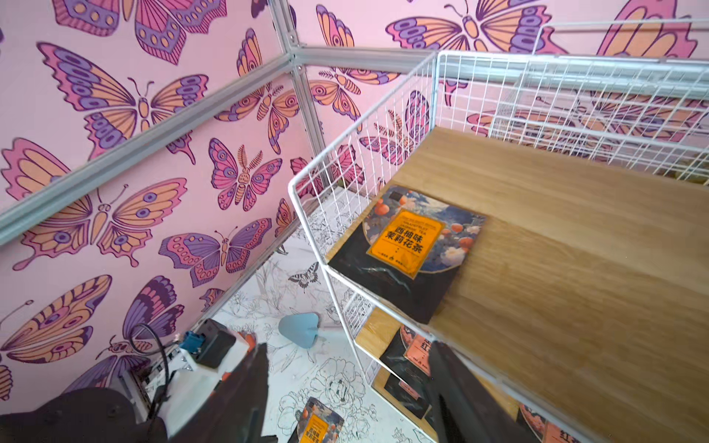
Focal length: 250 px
In the real world, how wide is the top-board tea bag?
(1) 5 centimetres
(2) 3 centimetres
(3) 8 centimetres
3
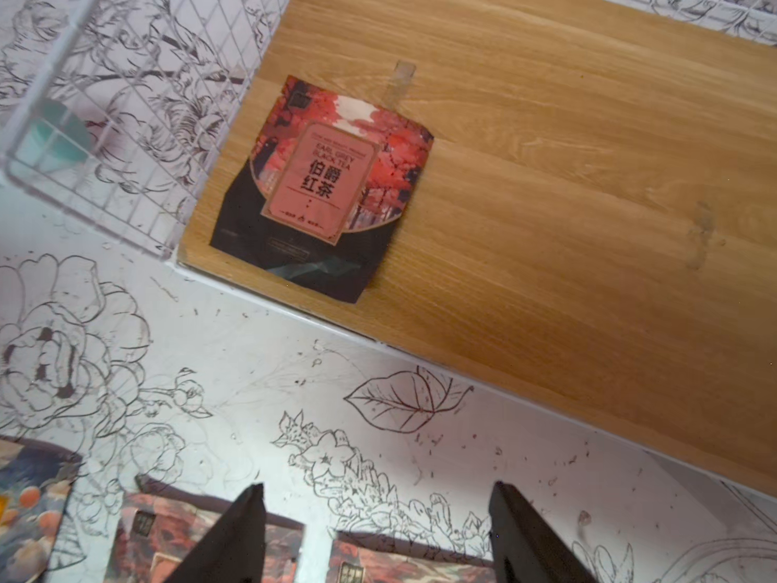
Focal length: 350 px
In the real world, how wide is the Earl Grey sachet?
(1) 2 centimetres
(2) 4 centimetres
(3) 8 centimetres
(4) 1 centimetre
3
